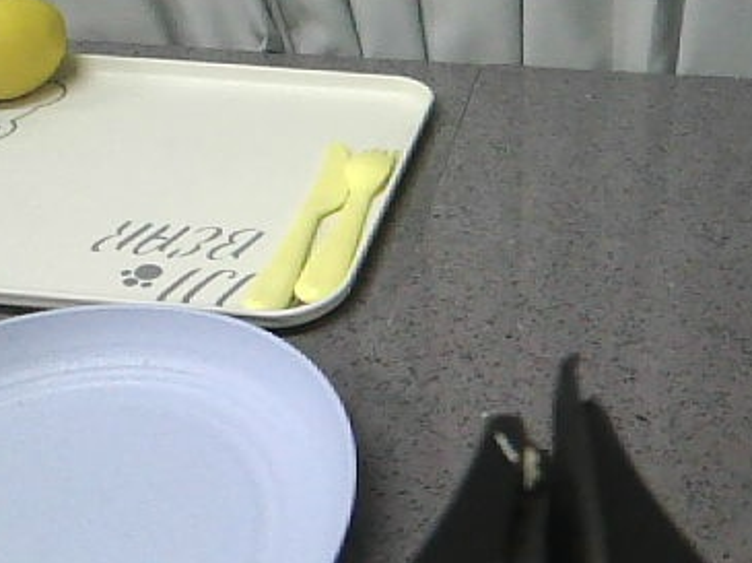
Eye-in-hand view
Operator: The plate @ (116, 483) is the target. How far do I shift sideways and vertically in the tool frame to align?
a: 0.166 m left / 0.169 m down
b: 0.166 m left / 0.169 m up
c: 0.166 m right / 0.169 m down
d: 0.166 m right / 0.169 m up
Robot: a
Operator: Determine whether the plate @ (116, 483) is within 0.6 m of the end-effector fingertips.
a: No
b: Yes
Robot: b
